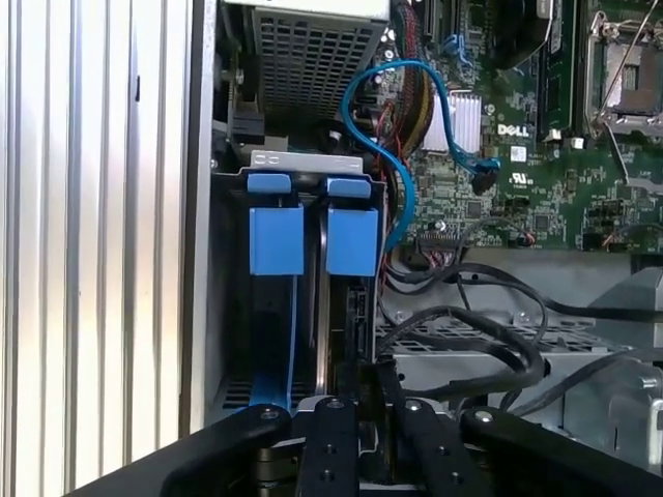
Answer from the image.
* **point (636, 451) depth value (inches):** 7.5
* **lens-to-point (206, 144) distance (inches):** 5.7
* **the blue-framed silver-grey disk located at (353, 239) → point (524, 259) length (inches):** 9.0
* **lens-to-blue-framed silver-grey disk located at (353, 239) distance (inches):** 6.4
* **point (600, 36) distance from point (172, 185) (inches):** 14.0
